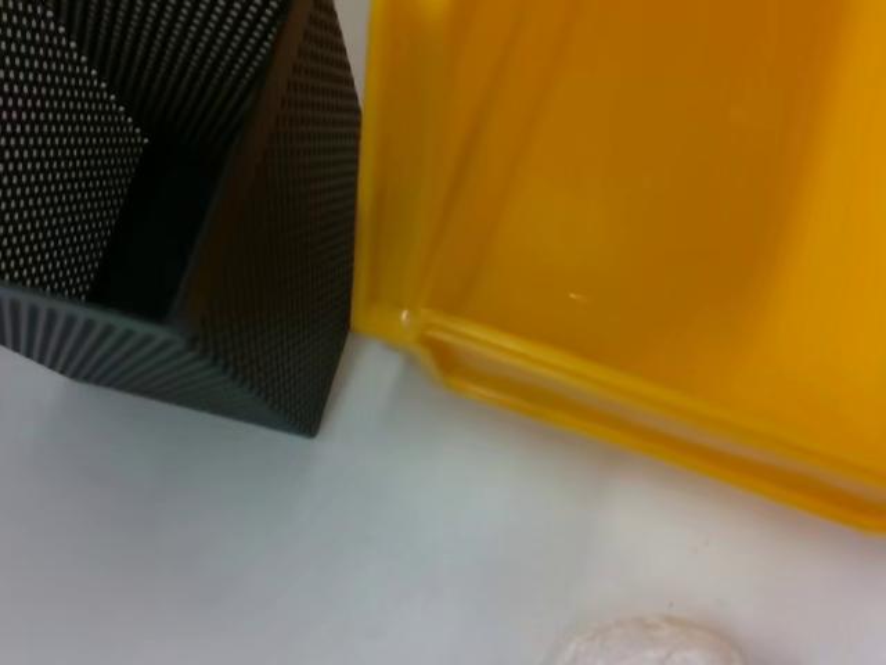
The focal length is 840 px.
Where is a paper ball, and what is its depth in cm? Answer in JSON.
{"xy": [644, 644], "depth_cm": 20.8}
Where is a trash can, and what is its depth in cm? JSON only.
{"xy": [623, 208], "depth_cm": 23.9}
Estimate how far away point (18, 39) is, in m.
0.18
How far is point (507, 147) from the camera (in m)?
0.23
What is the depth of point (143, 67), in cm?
19.9
